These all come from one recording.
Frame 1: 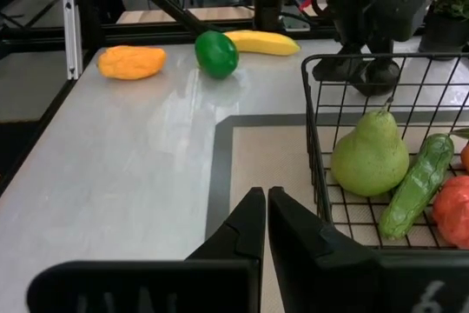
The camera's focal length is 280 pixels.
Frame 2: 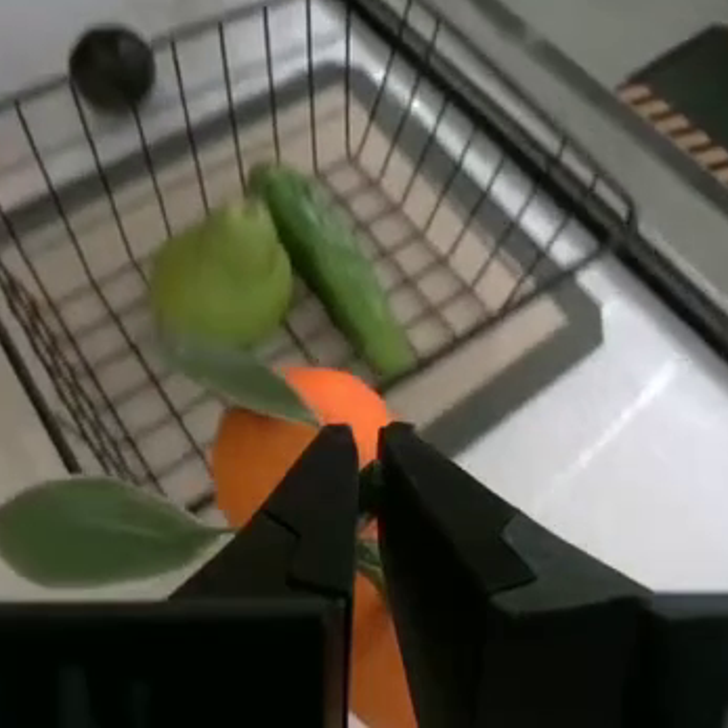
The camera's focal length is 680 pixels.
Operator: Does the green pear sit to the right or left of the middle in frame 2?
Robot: left
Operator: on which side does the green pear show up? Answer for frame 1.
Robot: right
